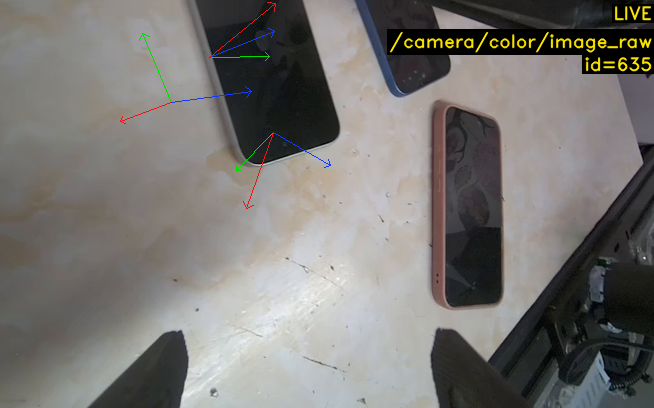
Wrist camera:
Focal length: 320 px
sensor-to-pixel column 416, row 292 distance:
25 cm
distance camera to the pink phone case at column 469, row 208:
27 cm
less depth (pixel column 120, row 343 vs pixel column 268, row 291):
Pixel column 120, row 343
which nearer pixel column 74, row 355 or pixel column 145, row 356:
Pixel column 145, row 356
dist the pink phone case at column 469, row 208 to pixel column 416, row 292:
8 cm
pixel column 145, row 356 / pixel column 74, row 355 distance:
9 cm
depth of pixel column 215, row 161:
17 cm
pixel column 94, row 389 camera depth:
14 cm
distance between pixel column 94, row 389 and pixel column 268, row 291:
9 cm
